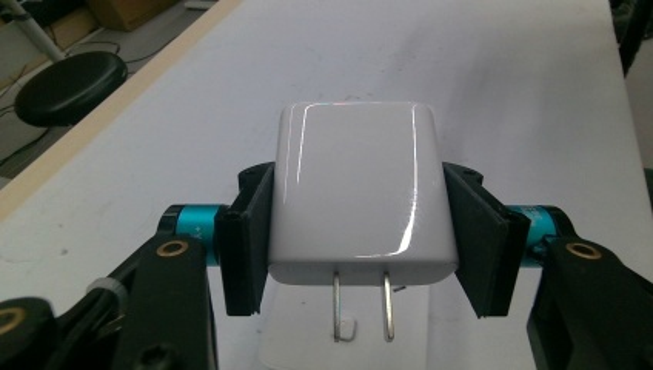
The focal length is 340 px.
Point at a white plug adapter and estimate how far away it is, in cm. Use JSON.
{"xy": [364, 228], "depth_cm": 8.7}
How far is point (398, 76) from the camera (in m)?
0.357
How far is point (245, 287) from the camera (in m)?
0.077
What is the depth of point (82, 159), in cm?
34.7
